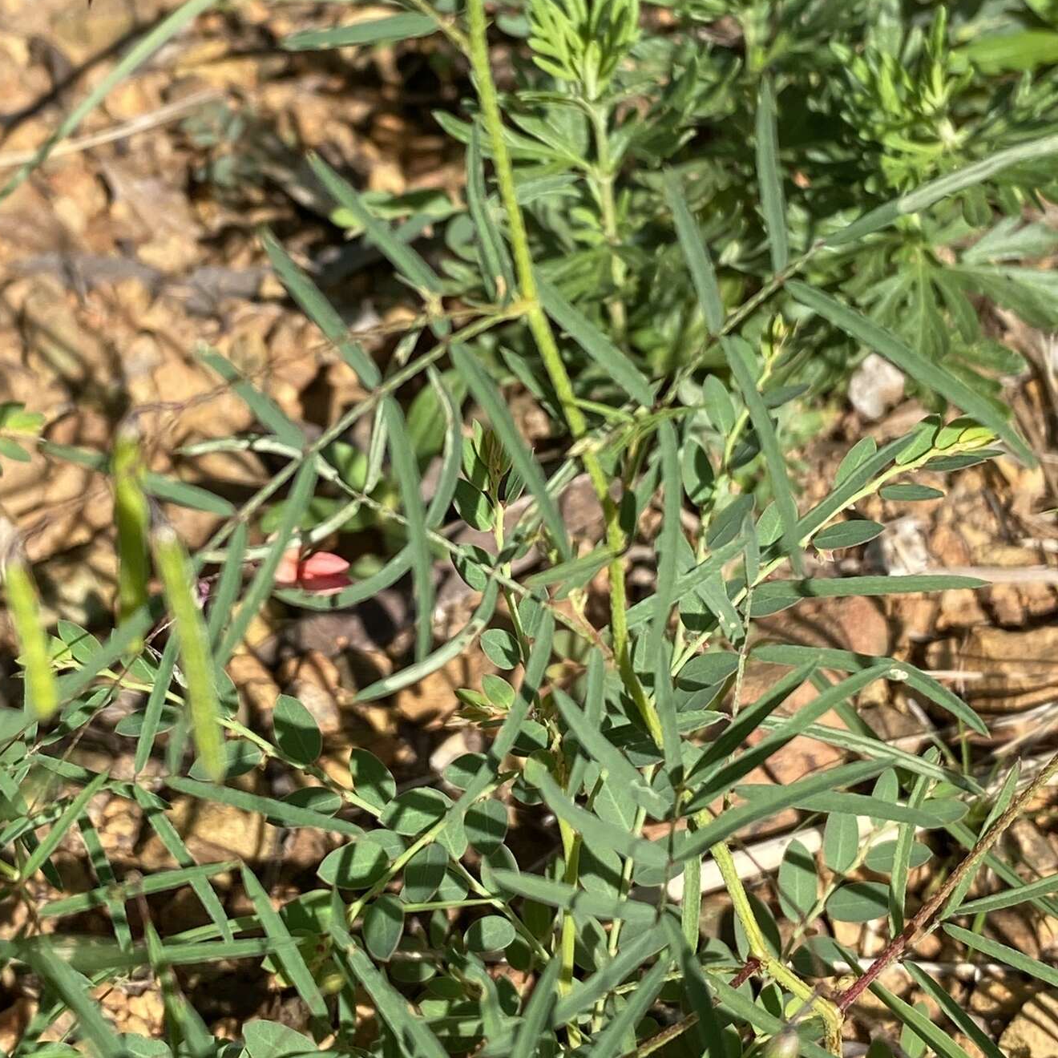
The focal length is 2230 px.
<question>How far apart are the green seed pod seen at [191, 651] and the green stem seen at [525, 268] in real space, point to point?
(a) 9 cm
(b) 4 cm</question>
<answer>(a) 9 cm</answer>
<question>How far off is the green seed pod seen at [191, 651] from whoever took this picture?
(a) 304 cm
(b) 67 cm
(c) 31 cm
(d) 142 cm</question>
<answer>(c) 31 cm</answer>
<question>The length of the green seed pod seen at [191, 651] is what?
(a) 6 cm
(b) 2 cm
(c) 4 cm
(d) 1 cm</question>
<answer>(c) 4 cm</answer>
<question>What distance separates the green stem seen at [525, 268] from the camera?
(a) 36 cm
(b) 22 cm</question>
<answer>(a) 36 cm</answer>
